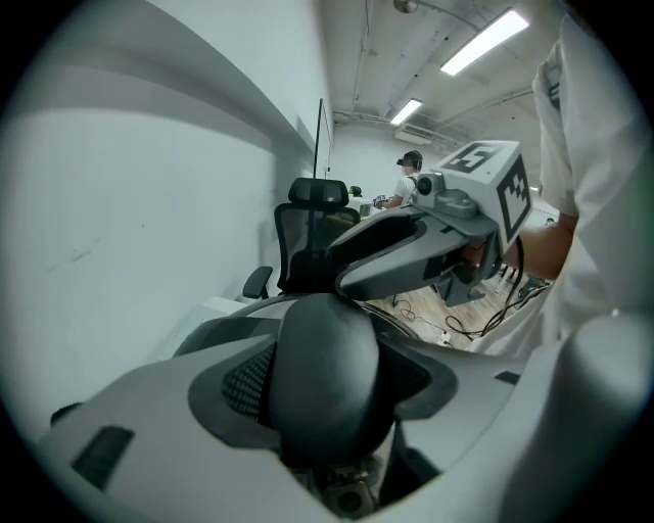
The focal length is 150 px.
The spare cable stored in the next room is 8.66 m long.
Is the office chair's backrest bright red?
No, the office chair's backrest is black.
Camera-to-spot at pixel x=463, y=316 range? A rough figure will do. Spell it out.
One hundred forty-five centimetres
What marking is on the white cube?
The white cube has black-and-white square marker patterns on its faces.
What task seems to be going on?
Someone appears to be handling a hand-held gripper device, perhaps to record demonstrations.
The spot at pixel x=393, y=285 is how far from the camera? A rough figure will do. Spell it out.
Ten centimetres
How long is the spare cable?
The spare cable is 8.66 m long.
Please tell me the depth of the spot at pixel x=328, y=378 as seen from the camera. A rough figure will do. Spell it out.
Seven centimetres
